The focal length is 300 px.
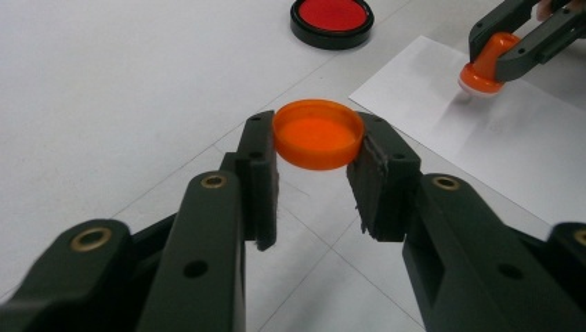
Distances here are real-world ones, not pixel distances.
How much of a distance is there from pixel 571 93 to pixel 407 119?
0.13m

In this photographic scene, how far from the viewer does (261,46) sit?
237mm

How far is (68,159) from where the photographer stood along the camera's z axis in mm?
171

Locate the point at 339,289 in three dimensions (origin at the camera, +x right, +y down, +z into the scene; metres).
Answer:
(0.021, 0.057, 0.139)

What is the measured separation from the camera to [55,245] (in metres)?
0.06

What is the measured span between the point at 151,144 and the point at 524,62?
0.713ft

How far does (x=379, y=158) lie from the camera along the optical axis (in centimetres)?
8.6

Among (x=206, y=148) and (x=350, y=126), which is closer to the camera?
(x=350, y=126)

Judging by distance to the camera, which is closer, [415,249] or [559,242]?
[559,242]

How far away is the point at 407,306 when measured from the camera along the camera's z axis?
136mm

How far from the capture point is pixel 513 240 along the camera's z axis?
0.06m

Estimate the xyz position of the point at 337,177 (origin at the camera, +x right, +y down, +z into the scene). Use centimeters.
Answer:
(2.6, 0.7, 17.3)

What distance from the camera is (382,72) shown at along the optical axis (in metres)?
0.23

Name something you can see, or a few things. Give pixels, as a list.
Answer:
- orange cap (318, 133)

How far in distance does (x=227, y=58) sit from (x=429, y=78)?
15.3 centimetres

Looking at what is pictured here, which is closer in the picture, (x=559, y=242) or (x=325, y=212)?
(x=559, y=242)

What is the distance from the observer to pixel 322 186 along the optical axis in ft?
0.56
